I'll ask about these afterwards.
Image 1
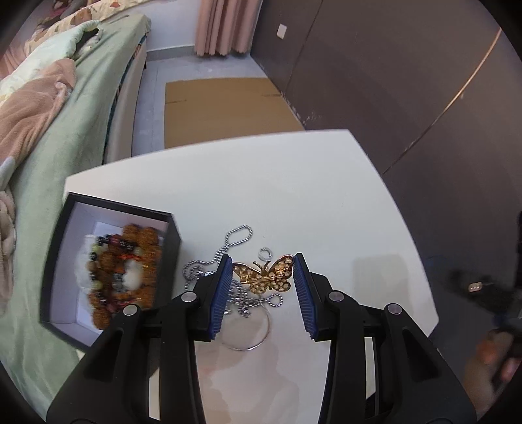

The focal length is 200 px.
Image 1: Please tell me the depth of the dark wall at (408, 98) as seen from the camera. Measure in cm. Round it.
43 centimeters
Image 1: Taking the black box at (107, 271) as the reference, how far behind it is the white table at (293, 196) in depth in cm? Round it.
10 centimeters
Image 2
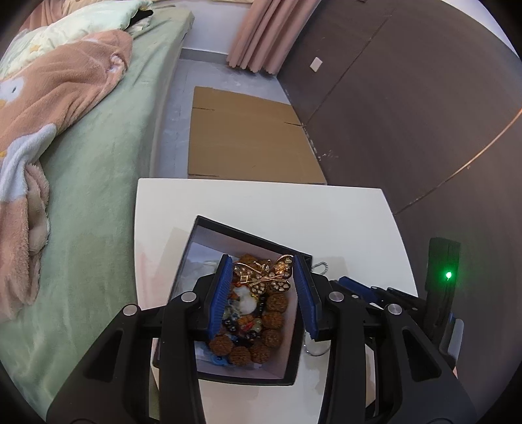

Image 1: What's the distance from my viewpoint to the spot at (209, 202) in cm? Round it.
20 centimeters
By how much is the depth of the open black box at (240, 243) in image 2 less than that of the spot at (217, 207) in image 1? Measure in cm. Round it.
3 centimeters
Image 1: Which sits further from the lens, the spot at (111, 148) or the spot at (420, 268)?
The spot at (111, 148)
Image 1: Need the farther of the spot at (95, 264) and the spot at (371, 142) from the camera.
The spot at (371, 142)
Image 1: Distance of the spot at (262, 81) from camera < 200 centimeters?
Yes
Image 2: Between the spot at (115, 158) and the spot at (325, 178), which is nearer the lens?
The spot at (115, 158)
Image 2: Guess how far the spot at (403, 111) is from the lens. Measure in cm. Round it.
59 centimeters
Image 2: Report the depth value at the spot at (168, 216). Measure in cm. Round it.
19 centimeters
